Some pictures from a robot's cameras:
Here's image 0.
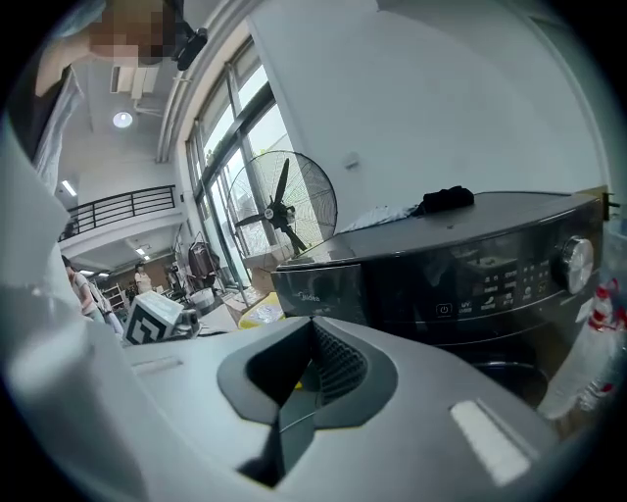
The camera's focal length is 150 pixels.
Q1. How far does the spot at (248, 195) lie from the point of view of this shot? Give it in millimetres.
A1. 2040 mm

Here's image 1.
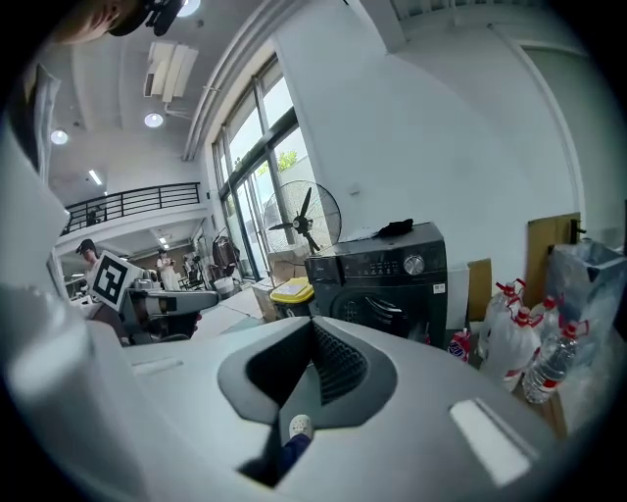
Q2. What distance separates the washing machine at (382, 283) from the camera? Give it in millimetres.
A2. 517 mm

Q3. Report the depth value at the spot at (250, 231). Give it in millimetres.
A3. 3276 mm

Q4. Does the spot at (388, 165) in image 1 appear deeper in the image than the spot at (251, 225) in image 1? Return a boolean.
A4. False

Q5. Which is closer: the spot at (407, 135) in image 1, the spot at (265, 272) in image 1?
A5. The spot at (407, 135) in image 1

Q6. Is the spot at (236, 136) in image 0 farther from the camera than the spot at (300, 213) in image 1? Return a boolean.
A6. True

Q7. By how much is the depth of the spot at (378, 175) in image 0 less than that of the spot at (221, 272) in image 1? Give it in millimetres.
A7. 2804 mm

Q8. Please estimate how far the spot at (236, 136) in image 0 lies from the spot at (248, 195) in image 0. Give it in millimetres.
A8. 959 mm

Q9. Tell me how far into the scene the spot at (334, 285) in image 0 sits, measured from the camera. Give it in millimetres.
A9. 200 mm

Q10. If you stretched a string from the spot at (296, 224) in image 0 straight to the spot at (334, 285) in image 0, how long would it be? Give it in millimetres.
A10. 792 mm

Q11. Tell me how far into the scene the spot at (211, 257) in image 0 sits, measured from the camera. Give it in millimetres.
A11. 3132 mm

